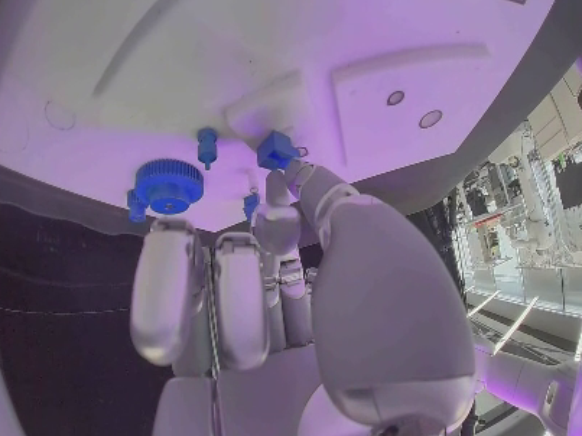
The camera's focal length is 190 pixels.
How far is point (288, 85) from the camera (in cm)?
9.5
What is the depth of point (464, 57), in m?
0.081
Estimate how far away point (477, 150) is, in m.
0.226
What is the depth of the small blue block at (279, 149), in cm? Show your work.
Actual span ≈ 2.6 cm
Opposite edges: (260, 166), (290, 140)
Apparent span = √((290 - 260)² + (166 - 140)²) = 40 px
Depth = focal length · actual span / apparent span = 190 · 2.6 / 40 = 12.3 cm
